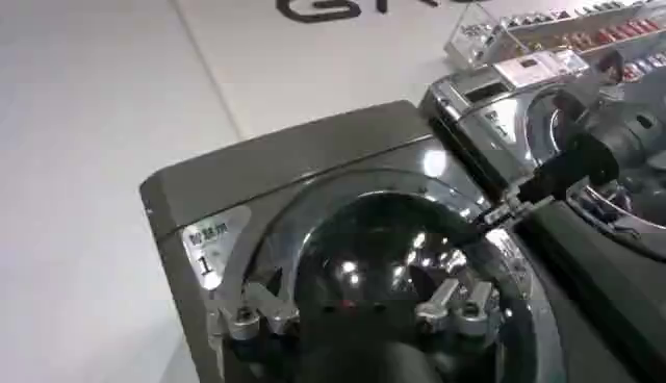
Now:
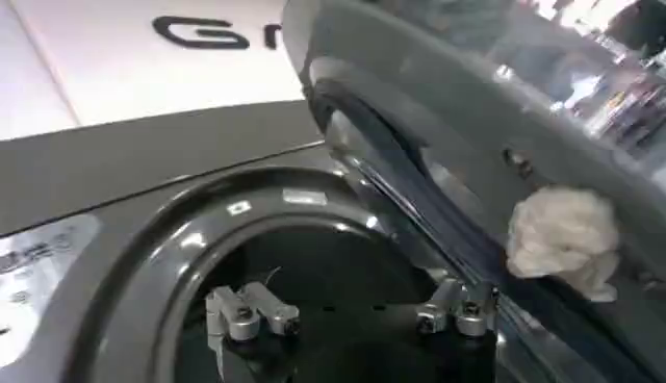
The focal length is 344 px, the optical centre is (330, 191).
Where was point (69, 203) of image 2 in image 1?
[234, 196]
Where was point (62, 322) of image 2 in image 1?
[236, 270]
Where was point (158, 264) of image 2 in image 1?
[286, 239]
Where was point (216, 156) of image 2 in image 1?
[324, 158]
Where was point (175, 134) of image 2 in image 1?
[296, 142]
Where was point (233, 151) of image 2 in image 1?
[337, 153]
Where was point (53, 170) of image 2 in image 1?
[224, 173]
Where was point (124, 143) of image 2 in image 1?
[263, 151]
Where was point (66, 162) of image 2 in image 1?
[231, 168]
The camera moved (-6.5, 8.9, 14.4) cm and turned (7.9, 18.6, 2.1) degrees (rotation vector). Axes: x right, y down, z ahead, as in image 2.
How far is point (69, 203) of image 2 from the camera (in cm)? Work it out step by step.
Same point in image 1: (234, 196)
Lens distortion: small
Without the rotation = (234, 196) rotated by (-7.9, -18.6, -2.1) degrees = (95, 256)
Shift in y = 256 − 203 = 53 px
Pixels from centre = 256 − 191 = 65 px
Depth = (focal length × move down − pixels from centre × move ahead) ÷ shift = (344 × 8.9 − 65 × 14.4) ÷ 53 = (3061.6 − 936) ÷ 53 = 2125.6 ÷ 53 = 40.1 cm
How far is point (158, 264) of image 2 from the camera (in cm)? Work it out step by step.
Same point in image 1: (286, 239)
Lens distortion: small
Without the rotation = (286, 239) rotated by (-7.9, -18.6, -2.1) degrees = (162, 301)
Shift in y = 301 − 264 = 37 px
Pixels from centre = 301 − 191 = 110 px
Depth = (focal length × move down − pixels from centre × move ahead) ÷ shift = (344 × 8.9 − 110 × 14.4) ÷ 37 = (3061.6 − 1584) ÷ 37 = 1477.6 ÷ 37 = 39.9 cm
